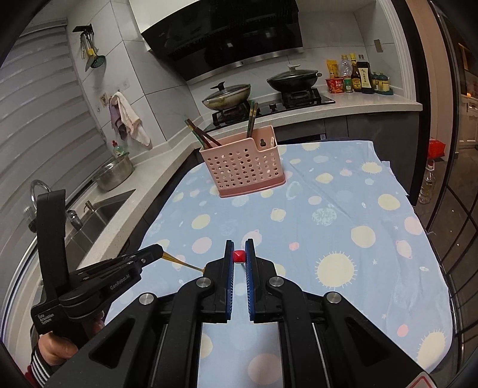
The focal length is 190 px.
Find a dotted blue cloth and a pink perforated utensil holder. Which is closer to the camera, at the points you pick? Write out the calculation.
Dotted blue cloth: pixel (342, 228), depth ≈ 30.3 cm
Pink perforated utensil holder: pixel (244, 164), depth ≈ 44.4 cm
Comparison: 30.3 < 44.4
Answer: dotted blue cloth
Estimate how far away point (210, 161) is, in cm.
45.0
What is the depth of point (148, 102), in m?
0.797
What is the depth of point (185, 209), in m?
0.524
